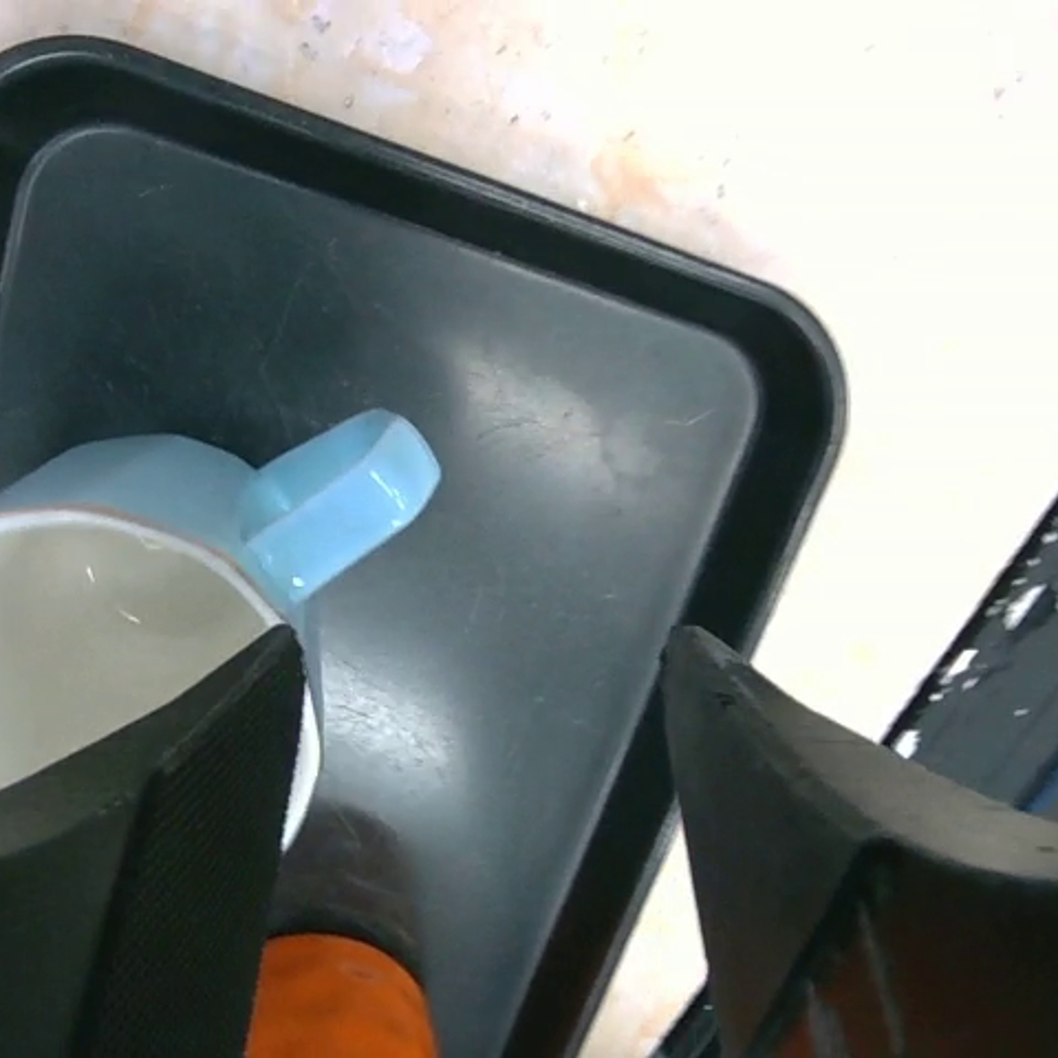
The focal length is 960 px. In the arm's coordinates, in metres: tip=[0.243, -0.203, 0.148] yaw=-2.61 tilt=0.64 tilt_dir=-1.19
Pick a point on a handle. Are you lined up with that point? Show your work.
Handle: at (333, 497)
Spot straight below the gripper: (431, 490)
Offset right in the picture ~ -0.023 m
Offset up in the picture ~ 0.020 m
Picture right, in the arm's axes = (cos(yaw), sin(yaw)) = (cos(-2.61), sin(-2.61)) = (-0.862, -0.507)
Picture up, in the arm's axes = (-sin(yaw), cos(yaw)) = (0.507, -0.862)
Move = offset right * picture right + offset up * picture up = -0.023 * (-0.862, -0.507) + 0.020 * (0.507, -0.862) = (0.030, -0.006) m
Goal = tip + move = (0.243, -0.203) + (0.030, -0.006) = (0.273, -0.209) m
Distance to move = sqrt(0.030**2 + (-0.006)**2) = 0.031 m
Lined up (within 0.02 m)? 0.031 >= 0.02, so no
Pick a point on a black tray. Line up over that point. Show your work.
Black tray: at (197, 265)
Spot straight below the gripper: (431, 490)
Offset right in the picture ~ -0.062 m
Offset up in the picture ~ 0.062 m
Picture right, in the arm's axes = (cos(yaw), sin(yaw)) = (cos(-2.61), sin(-2.61)) = (-0.862, -0.507)
Picture up, in the arm's axes = (-sin(yaw), cos(yaw)) = (0.507, -0.862)
Move = offset right * picture right + offset up * picture up = -0.062 * (-0.862, -0.507) + 0.062 * (0.507, -0.862) = (0.085, -0.022) m
Goal = tip + move = (0.243, -0.203) + (0.085, -0.022) = (0.328, -0.225) m
Distance to move = sqrt(0.085**2 + (-0.022)**2) = 0.088 m
Already lined up (within 0.02 m)? 0.088 >= 0.02, so no
